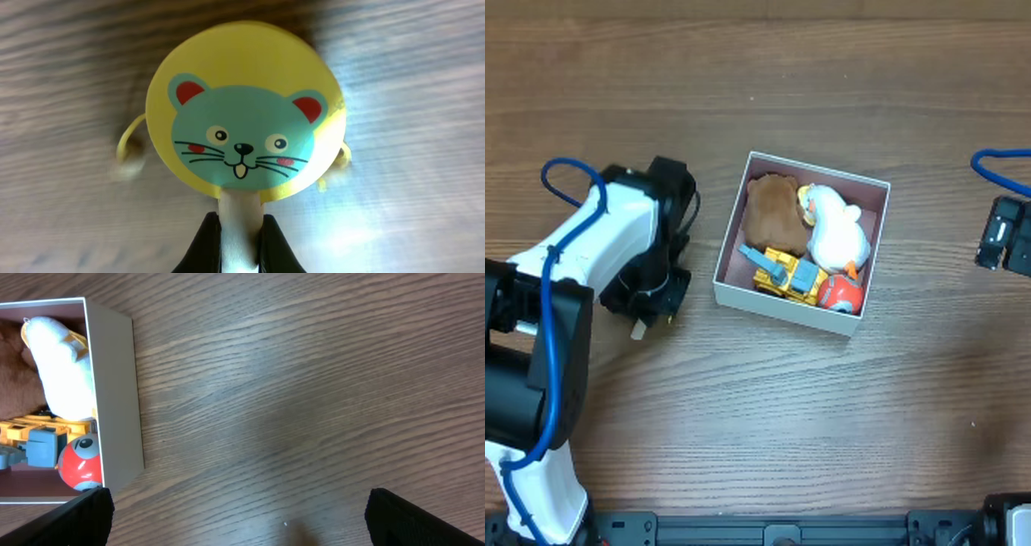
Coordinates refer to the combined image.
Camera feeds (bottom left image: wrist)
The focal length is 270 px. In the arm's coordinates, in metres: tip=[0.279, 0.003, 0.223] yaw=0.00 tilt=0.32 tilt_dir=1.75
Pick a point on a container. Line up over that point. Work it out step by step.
Container: at (118, 399)
Where the gripper would land: (247, 412)
Offset right in the picture ≈ -0.136 m
Offset up in the picture ≈ 0.019 m
Picture right, in the arm's axes = (cos(yaw), sin(yaw)) = (cos(0.00), sin(0.00)) = (1.000, 0.000)
Picture up, in the arm's axes = (-sin(yaw), cos(yaw)) = (0.000, 1.000)
Move = offset right · picture right + offset up · picture up = -0.136 · (1.000, 0.000) + 0.019 · (0.000, 1.000) = (-0.136, 0.019) m
Target = tip + move = (0.279, 0.003) + (-0.136, 0.019) = (0.143, 0.022) m
Length of the move = √((-0.136)² + 0.019²) = 0.137 m
Lined up before the move (within 0.02 m)? 0.137 ≥ 0.02, so no
